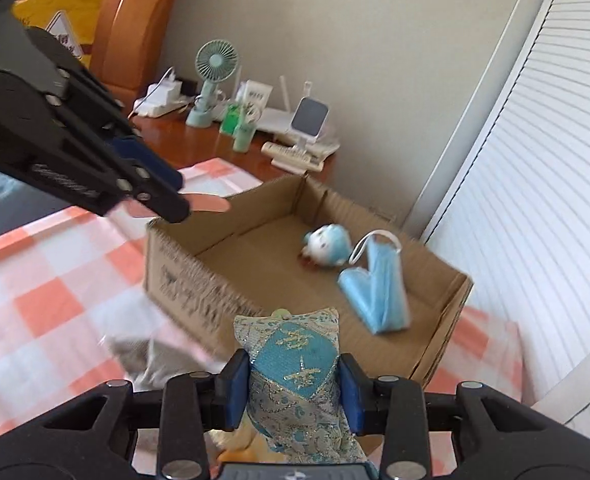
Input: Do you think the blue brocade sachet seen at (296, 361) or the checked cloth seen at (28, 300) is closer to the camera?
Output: blue brocade sachet
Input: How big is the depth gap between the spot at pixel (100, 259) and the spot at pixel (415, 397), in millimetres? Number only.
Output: 280
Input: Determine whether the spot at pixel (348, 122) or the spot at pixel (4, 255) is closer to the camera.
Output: spot at pixel (4, 255)
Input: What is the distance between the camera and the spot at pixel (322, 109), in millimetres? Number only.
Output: 780
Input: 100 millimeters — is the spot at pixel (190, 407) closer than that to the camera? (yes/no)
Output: yes
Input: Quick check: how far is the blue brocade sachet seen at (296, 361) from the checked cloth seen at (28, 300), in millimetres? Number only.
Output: 300
